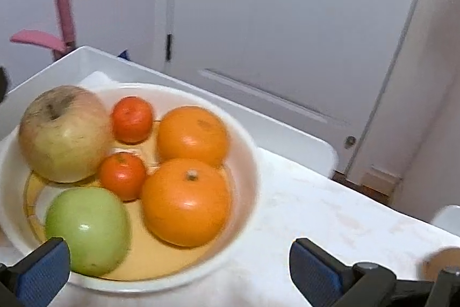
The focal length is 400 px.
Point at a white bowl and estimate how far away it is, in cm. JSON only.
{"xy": [244, 163], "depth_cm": 30.7}
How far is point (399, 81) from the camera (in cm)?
105.4
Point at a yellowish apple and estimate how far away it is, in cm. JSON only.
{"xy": [65, 134], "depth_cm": 26.4}
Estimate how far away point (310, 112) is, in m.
1.30
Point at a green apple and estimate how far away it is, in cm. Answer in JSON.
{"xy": [88, 230], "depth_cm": 22.5}
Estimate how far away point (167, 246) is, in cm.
27.0
